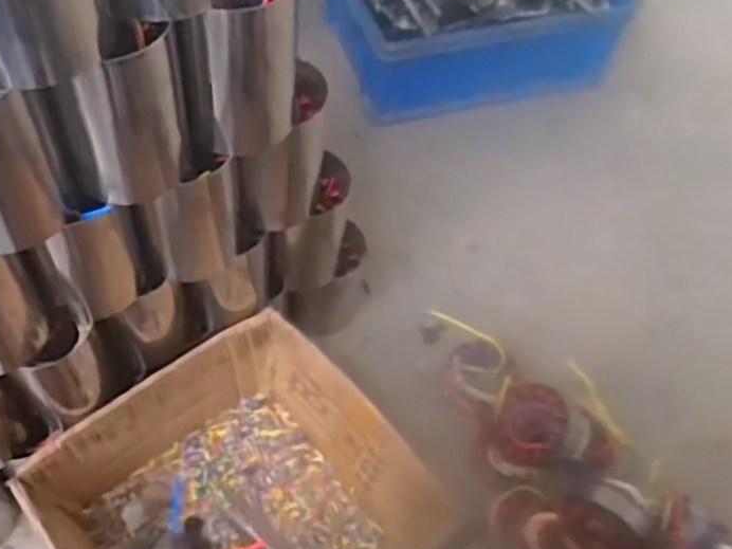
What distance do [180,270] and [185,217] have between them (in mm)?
73

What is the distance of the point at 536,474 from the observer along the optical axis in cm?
79.1

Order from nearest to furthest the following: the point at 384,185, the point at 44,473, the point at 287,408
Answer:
the point at 44,473 → the point at 287,408 → the point at 384,185

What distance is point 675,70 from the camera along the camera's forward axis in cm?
140.9

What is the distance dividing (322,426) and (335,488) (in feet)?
0.23

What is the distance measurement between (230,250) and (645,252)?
0.61 metres

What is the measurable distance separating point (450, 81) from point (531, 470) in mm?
602

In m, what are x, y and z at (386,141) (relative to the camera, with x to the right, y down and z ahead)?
(0.027, -0.194, 1.139)

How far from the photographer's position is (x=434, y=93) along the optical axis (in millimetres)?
1154

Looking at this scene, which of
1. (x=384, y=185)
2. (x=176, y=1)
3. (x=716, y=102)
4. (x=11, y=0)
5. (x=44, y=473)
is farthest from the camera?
(x=716, y=102)

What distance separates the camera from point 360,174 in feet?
3.67

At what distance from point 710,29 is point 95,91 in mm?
1213

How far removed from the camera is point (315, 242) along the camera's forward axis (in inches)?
30.84

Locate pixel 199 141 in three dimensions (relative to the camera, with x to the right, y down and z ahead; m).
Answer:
(-0.126, -0.099, 0.571)

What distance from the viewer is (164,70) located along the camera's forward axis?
48.7 cm

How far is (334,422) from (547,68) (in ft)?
2.13

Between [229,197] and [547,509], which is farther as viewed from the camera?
[547,509]

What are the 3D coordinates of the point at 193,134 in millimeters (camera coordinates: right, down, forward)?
(-129, -103, 564)

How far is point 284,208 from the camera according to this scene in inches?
27.98

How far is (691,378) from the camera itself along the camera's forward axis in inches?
38.44

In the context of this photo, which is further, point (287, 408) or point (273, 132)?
point (287, 408)

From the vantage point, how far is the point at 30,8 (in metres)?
0.41

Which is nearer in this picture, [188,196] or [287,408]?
[188,196]
